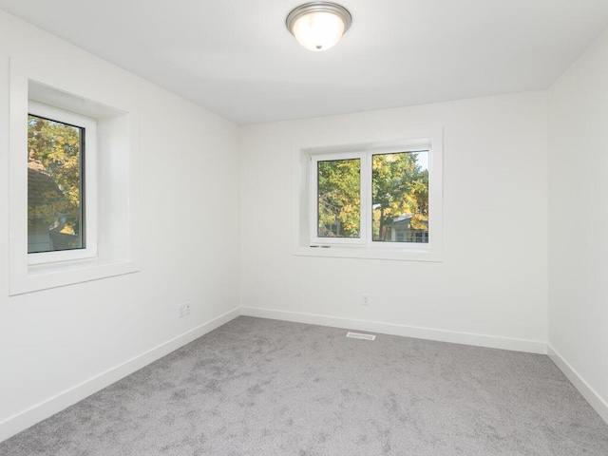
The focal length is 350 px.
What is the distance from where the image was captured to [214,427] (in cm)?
194

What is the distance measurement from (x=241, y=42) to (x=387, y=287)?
2535mm

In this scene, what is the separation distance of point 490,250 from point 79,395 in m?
3.37

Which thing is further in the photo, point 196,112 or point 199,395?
point 196,112

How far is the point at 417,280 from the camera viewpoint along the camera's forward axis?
3.38 metres

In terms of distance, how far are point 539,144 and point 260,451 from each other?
314cm

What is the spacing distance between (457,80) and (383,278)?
1.90m

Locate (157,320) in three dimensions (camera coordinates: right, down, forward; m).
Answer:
(-1.23, 0.77, 2.90)

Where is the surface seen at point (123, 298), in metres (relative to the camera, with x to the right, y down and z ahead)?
(-1.35, 0.53, 2.59)

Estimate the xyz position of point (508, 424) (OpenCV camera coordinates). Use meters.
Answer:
(1.17, 1.12, 1.98)

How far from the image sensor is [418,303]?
338 centimetres

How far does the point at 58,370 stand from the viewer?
2121 mm

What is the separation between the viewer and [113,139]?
2.65 metres

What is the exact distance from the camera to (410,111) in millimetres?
3367

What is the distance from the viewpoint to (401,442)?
183cm

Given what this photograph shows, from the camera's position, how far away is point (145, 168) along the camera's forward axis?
9.09 ft

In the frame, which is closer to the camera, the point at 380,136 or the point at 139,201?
the point at 139,201

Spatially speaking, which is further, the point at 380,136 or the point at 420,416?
the point at 380,136

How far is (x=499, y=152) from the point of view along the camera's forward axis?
10.1 feet

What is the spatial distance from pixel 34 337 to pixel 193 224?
1.57 metres

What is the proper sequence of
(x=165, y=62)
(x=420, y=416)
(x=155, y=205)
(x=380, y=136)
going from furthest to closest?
(x=380, y=136), (x=155, y=205), (x=165, y=62), (x=420, y=416)

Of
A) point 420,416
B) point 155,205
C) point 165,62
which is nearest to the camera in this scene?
point 420,416

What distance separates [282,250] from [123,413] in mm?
2201
